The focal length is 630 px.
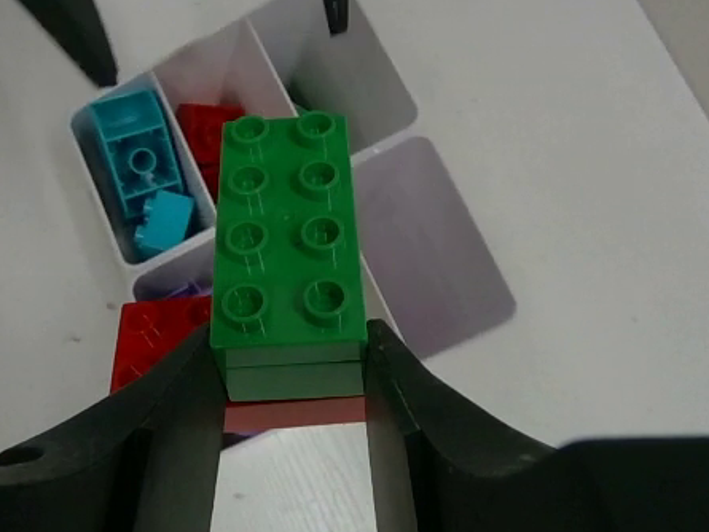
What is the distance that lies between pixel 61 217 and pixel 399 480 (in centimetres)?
33.8

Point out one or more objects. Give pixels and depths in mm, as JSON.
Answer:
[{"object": "dark green eight-stud brick", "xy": [289, 226], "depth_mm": 139}]

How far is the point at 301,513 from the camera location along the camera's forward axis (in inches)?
13.85

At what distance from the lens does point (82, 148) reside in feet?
1.021

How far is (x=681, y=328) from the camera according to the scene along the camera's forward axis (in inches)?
18.02

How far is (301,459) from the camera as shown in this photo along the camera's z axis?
1.183 ft

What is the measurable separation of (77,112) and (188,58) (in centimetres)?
6.3

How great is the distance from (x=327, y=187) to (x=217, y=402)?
0.169 ft

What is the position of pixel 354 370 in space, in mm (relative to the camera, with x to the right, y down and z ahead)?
(0, 23, 140)

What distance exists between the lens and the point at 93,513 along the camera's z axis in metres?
0.060

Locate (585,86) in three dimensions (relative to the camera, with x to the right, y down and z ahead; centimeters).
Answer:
(18.3, -14.2, 50.5)

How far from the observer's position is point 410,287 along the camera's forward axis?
0.351 meters

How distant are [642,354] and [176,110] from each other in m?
0.346

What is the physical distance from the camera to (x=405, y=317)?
1.224 feet

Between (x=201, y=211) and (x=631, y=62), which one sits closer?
(x=201, y=211)

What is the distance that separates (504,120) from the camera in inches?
18.63

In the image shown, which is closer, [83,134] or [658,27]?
[83,134]

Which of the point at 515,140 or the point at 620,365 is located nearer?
the point at 620,365
